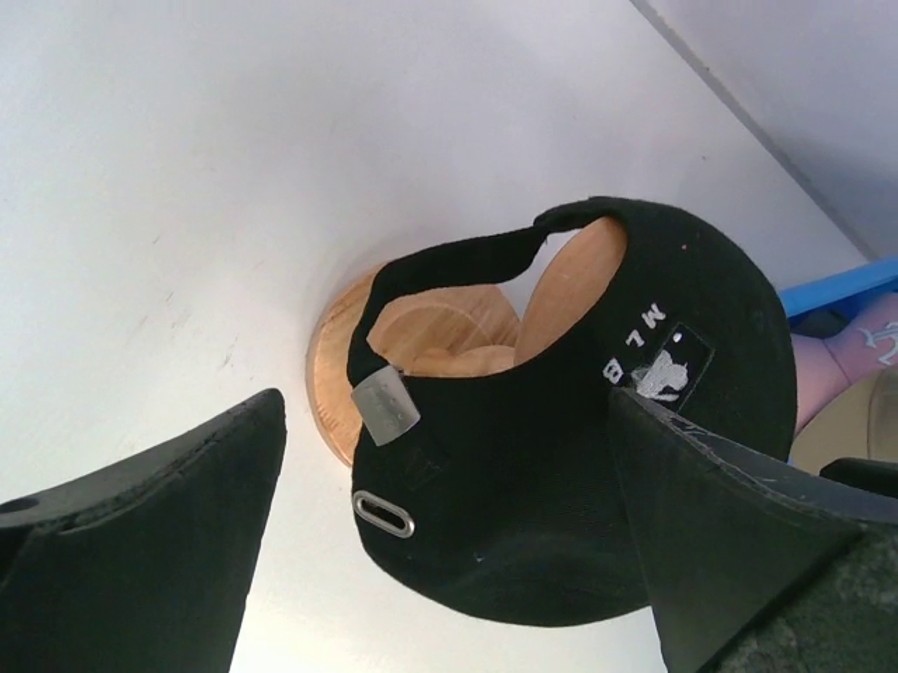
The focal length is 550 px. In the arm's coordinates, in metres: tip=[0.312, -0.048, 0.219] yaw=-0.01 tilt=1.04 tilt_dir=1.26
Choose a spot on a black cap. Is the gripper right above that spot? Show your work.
Black cap: at (487, 501)
Going straight down, the gripper lands at: (408, 403)
Error right in the image ≈ 0.018 m
Error up in the image ≈ -0.029 m
Image right, in the arm's axes = (cos(yaw), sin(yaw)) = (cos(-0.01), sin(-0.01)) = (1.000, -0.010)
Image up, in the arm's axes = (-sin(yaw), cos(yaw)) = (0.010, 1.000)
Move = error right × image right + error up × image up = 0.018 × (1.000, -0.010) + (-0.029) × (0.010, 1.000) = (0.018, -0.029) m
Target = tip + move = (0.312, -0.048) + (0.018, -0.029) = (0.330, -0.077) m
Distance to move = √(0.018² + (-0.029)²) = 0.034 m
Lined up (within 0.02 m)? 0.034 ≥ 0.02, so no
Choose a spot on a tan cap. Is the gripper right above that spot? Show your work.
Tan cap: at (856, 426)
Going straight down, the gripper lands at: (408, 403)
Error right in the image ≈ 0.373 m
Error up in the image ≈ -0.026 m
Image right, in the arm's axes = (cos(yaw), sin(yaw)) = (cos(-0.01), sin(-0.01)) = (1.000, -0.010)
Image up, in the arm's axes = (-sin(yaw), cos(yaw)) = (0.010, 1.000)
Move = error right × image right + error up × image up = 0.373 × (1.000, -0.010) + (-0.026) × (0.010, 1.000) = (0.373, -0.030) m
Target = tip + move = (0.312, -0.048) + (0.373, -0.030) = (0.685, -0.078) m
Distance to move = √(0.373² + (-0.030)²) = 0.374 m
Lined up (within 0.02 m)? 0.374 ≥ 0.02, so no
